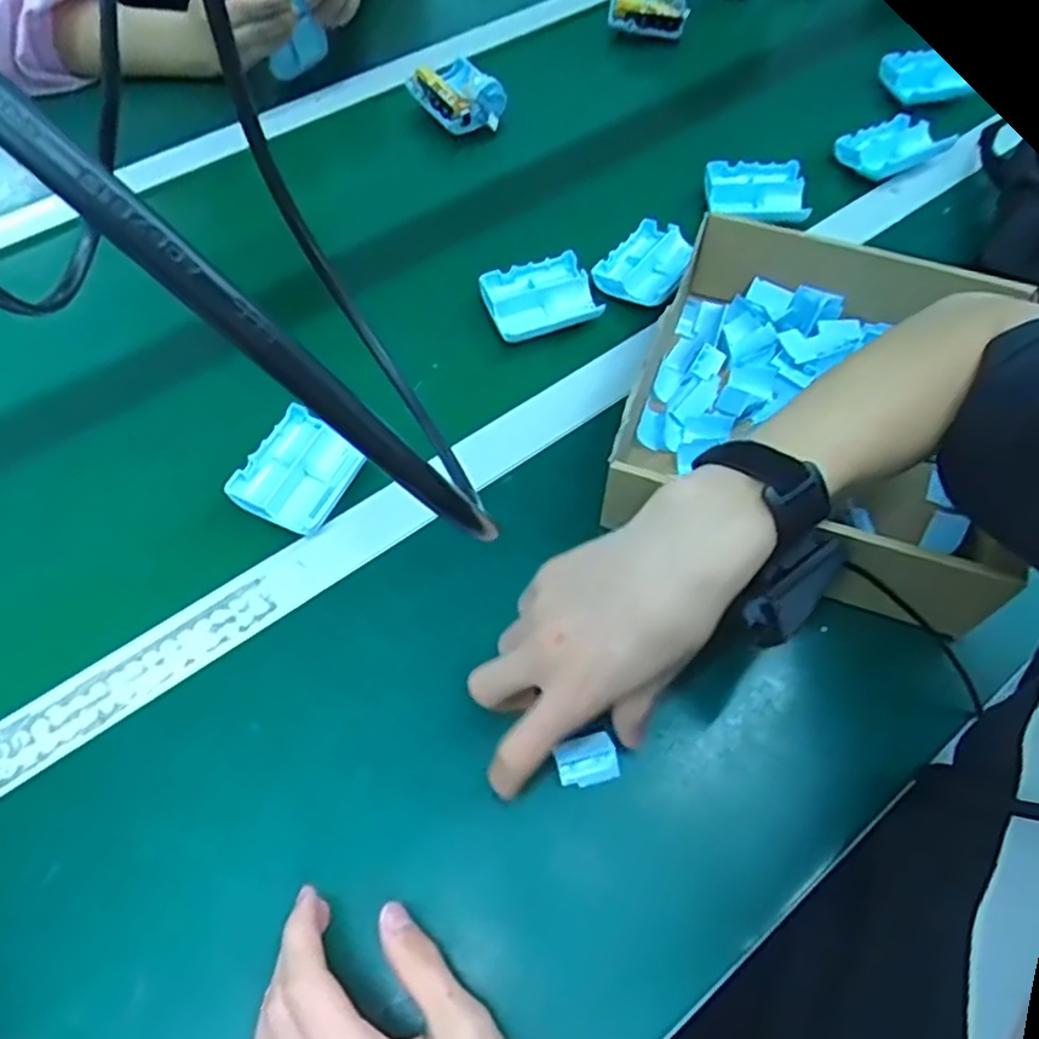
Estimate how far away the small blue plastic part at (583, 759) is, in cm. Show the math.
Edges: (556, 768), (617, 752)
Physical size ≈ 3.4 cm
Apparent size = √((617 - 556)² + (768 - 752)²) = 63 px
Focal length ≈ 750 px
Depth = focal length · physical size / apparent size = 750 · 3.4 / 63 = 40.5 cm
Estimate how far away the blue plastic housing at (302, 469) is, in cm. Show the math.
Edges: (333, 429), (262, 519)
Physical size ≈ 7.7 cm
Apparent size = √((333 - 262)² + (519 - 429)²) = 115 px
Depth = focal length · physical size / apparent size = 750 · 7.7 / 115 = 50.2 cm
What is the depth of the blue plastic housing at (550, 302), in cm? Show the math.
Edges: (487, 312), (589, 280)
Physical size ≈ 8.3 cm
Apparent size = √((589 - 487)² + (312 - 280)²) = 107 px
Depth = focal length · physical size / apparent size = 750 · 8.3 / 107 = 58.2 cm
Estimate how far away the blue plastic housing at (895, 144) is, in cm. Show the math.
Edges: (855, 174), (956, 135)
Physical size ≈ 10.1 cm
Apparent size = √((956 - 855)² + (174 - 135)²) = 108 px
Depth = focal length · physical size / apparent size = 750 · 10.1 / 108 = 70.1 cm
